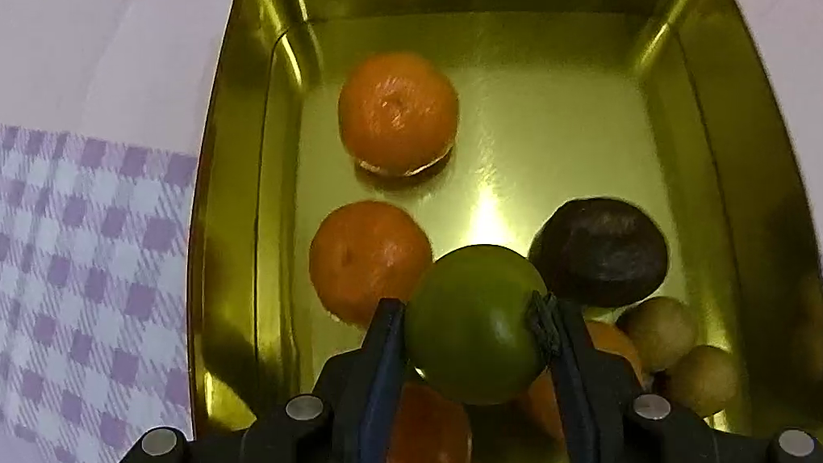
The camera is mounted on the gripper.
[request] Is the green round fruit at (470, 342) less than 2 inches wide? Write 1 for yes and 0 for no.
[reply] 1
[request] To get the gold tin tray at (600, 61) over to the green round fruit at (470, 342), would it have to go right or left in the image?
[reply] left
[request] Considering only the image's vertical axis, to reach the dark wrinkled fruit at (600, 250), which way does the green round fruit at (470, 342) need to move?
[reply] up
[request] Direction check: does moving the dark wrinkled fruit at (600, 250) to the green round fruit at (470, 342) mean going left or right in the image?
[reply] left
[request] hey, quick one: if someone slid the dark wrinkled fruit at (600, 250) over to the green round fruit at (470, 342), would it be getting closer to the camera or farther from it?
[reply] closer
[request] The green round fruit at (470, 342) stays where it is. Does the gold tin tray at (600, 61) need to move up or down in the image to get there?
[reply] down
